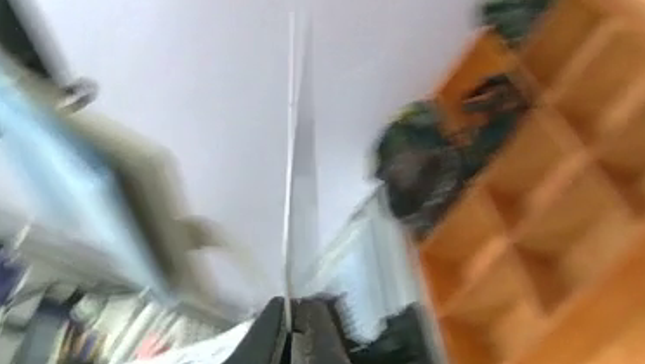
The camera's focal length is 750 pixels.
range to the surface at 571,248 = 546 mm
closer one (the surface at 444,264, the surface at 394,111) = The surface at 444,264
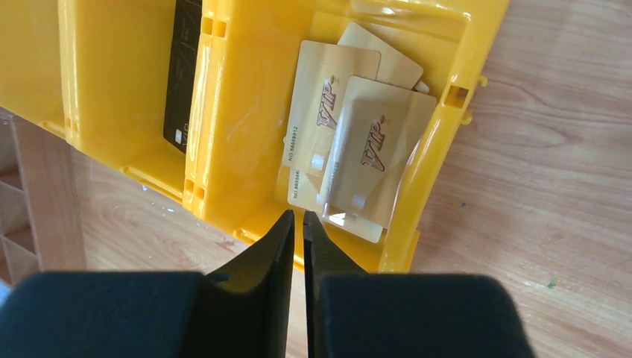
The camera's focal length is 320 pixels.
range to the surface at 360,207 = 213 mm
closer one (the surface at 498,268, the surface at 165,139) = The surface at 498,268
